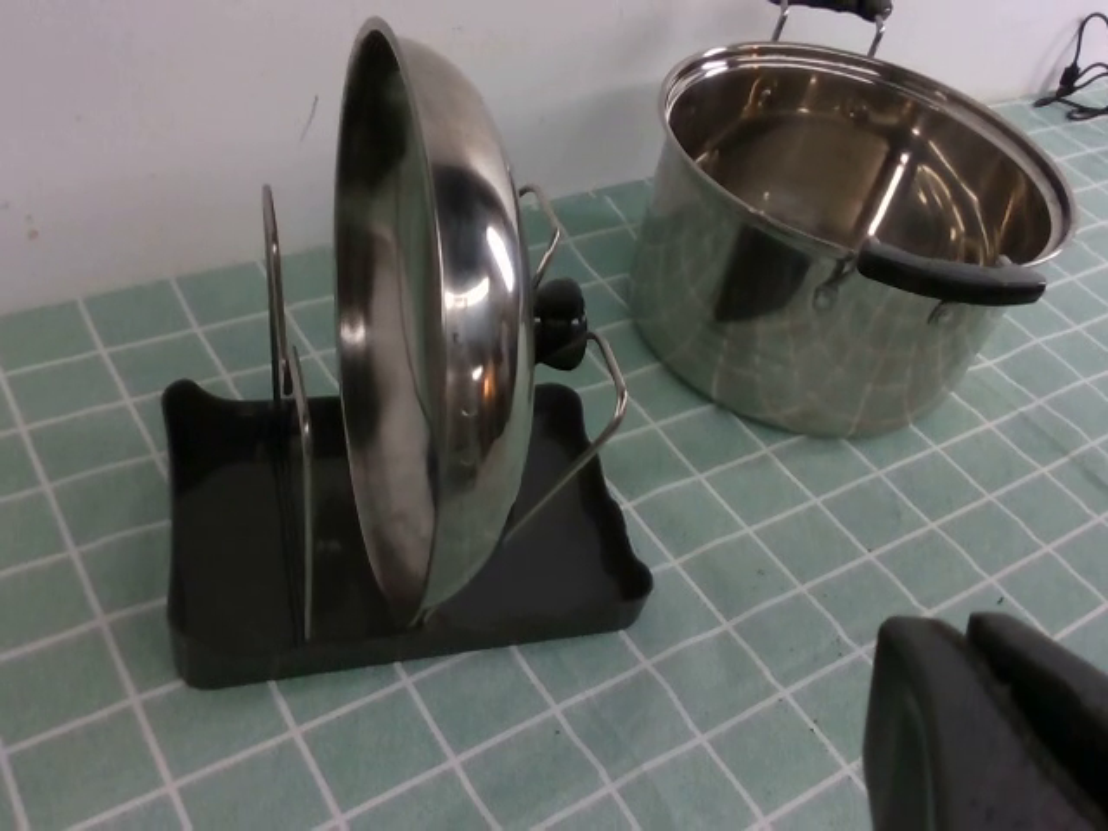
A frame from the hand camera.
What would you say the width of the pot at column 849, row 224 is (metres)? around 0.219m
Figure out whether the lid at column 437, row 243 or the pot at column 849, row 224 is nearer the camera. the lid
